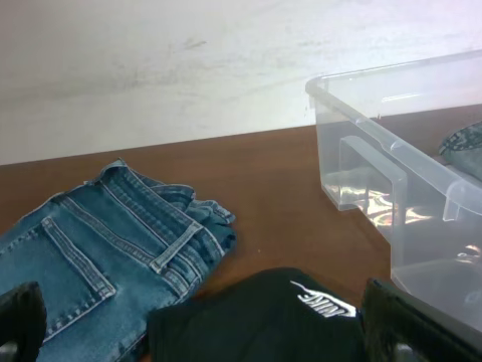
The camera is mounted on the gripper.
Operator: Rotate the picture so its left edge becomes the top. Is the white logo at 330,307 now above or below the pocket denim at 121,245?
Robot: below
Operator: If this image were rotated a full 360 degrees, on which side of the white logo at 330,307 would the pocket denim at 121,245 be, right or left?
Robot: left
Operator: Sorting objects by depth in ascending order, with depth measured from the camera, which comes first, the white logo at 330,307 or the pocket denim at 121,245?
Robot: the white logo
